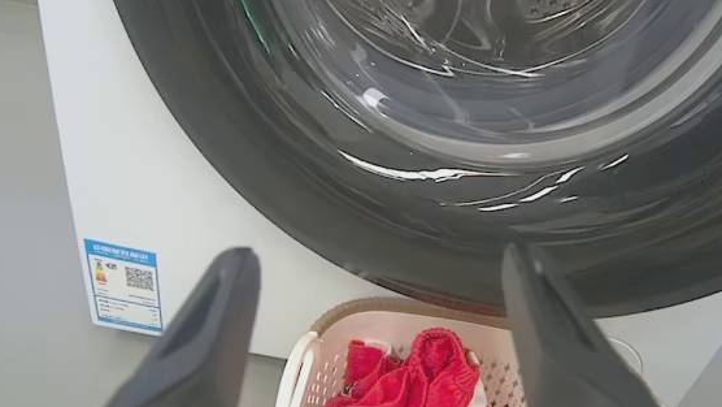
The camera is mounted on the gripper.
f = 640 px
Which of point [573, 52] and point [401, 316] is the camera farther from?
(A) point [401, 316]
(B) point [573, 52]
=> A
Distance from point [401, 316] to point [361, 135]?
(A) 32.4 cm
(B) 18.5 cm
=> B
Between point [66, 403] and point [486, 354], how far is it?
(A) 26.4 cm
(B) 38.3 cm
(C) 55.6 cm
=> B
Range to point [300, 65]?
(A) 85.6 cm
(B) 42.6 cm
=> B
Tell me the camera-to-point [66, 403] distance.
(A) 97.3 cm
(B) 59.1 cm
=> B
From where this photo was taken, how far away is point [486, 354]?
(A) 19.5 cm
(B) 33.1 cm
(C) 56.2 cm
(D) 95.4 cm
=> C
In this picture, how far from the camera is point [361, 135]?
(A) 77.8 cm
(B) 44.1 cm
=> B
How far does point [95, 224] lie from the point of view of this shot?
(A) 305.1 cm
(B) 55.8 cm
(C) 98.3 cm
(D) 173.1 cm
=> B
